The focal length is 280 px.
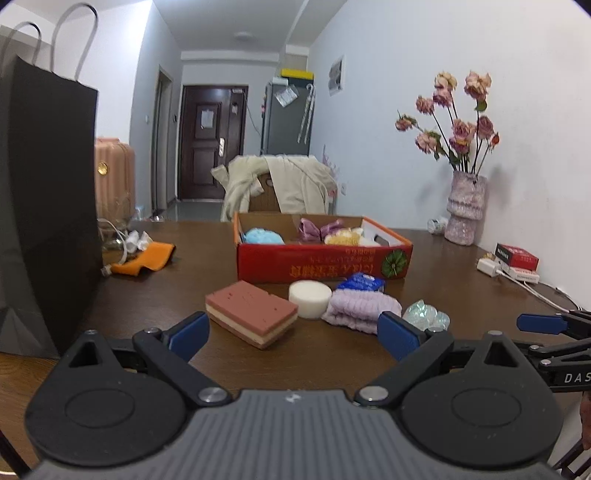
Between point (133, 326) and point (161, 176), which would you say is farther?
point (161, 176)

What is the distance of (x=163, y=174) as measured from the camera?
3.75 meters

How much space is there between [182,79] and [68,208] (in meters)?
4.87

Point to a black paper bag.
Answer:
(44,207)

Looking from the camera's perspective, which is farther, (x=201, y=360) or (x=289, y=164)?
(x=289, y=164)

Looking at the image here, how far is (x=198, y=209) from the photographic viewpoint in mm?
4057

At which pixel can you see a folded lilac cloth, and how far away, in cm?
[360,307], 32.9 cm

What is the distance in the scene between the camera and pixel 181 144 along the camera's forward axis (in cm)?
427.5

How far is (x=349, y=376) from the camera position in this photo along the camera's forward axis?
262 millimetres

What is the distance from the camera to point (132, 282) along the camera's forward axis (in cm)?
39.5

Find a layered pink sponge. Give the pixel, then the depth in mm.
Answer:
[253, 312], 311 mm

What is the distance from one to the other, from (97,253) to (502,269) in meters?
0.91

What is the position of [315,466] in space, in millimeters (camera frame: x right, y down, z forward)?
(4, 39, 37)

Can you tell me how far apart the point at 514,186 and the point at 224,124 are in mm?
4568

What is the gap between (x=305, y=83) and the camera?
284.7cm

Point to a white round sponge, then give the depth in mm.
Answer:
[309, 297], 354 mm

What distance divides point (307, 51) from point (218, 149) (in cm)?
225.6

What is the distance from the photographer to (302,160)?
1294mm

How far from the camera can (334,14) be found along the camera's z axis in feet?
6.76

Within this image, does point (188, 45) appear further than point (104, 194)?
Yes

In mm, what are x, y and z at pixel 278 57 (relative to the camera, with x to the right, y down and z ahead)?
(-266, -3128, 3794)

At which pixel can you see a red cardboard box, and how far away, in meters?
(321, 260), 0.449 meters

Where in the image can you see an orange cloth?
(148, 259)
